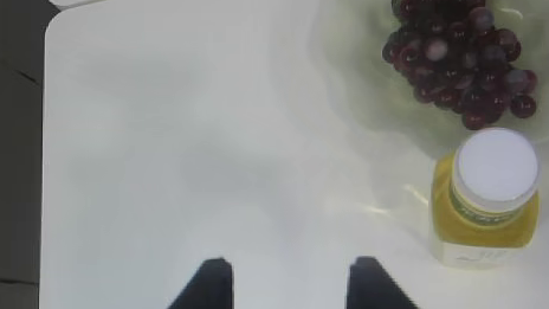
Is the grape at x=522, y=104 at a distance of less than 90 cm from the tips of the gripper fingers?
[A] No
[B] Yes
B

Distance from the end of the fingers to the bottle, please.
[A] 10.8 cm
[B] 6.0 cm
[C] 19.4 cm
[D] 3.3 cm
C

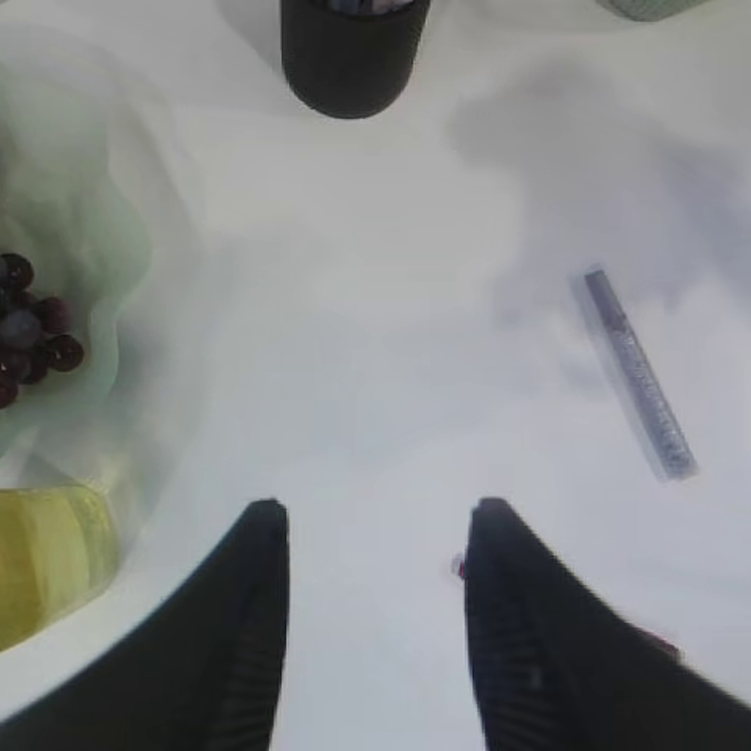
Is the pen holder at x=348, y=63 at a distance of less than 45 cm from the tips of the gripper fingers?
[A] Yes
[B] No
A

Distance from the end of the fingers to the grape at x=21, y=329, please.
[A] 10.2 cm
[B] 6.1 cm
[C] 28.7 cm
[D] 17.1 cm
C

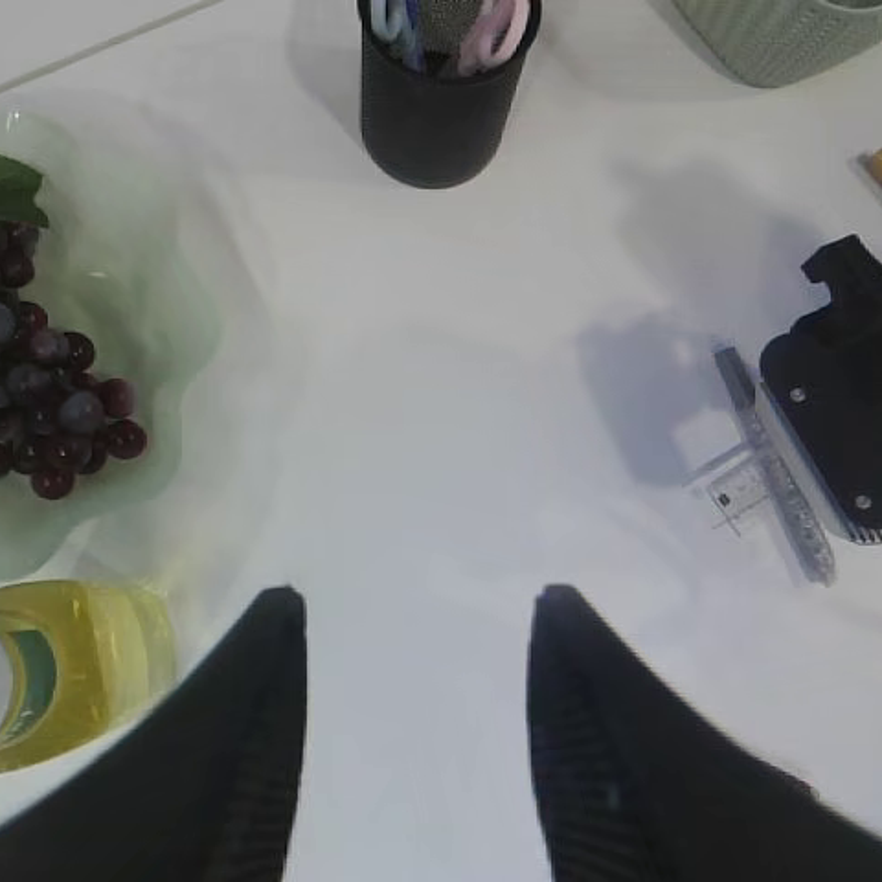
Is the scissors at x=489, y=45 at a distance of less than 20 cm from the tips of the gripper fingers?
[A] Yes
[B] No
B

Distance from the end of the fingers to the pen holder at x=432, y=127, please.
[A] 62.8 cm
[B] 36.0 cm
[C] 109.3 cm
B

